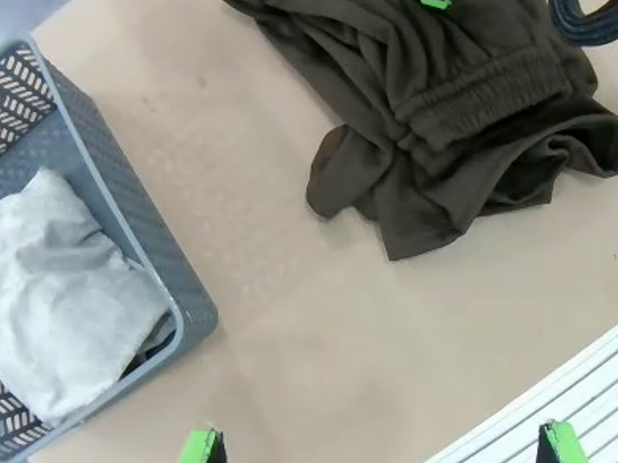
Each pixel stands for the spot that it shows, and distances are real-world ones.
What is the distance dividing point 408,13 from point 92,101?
1.030 feet

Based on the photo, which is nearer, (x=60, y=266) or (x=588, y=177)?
(x=60, y=266)

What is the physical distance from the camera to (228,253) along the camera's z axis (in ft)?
1.686

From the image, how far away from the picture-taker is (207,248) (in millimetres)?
517

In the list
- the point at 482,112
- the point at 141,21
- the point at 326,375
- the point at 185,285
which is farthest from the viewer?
the point at 141,21

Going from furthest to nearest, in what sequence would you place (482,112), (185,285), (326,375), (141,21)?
(141,21)
(326,375)
(185,285)
(482,112)

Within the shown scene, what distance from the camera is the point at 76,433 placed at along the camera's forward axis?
0.516 m

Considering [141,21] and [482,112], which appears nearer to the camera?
[482,112]

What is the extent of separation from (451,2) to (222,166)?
0.252 meters

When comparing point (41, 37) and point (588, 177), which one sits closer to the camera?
point (588, 177)

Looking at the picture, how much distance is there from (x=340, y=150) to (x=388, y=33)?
0.104m

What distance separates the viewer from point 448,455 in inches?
23.77

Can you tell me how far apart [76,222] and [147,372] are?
0.565 feet

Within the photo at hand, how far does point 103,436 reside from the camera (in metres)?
0.512

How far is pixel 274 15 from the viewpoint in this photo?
19.69 inches

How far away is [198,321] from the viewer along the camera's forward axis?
0.440 metres

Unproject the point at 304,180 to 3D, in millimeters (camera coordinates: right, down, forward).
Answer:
(-5, -45, 512)

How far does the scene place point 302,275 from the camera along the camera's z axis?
50.3cm

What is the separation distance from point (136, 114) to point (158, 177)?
7.0 centimetres

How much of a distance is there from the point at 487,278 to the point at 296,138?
213mm

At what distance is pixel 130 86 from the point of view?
0.545 metres

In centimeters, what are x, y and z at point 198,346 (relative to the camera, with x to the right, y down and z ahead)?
(-10.2, 10.4, 50.8)

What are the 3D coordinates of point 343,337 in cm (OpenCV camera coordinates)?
(3.0, 9.2, 49.3)
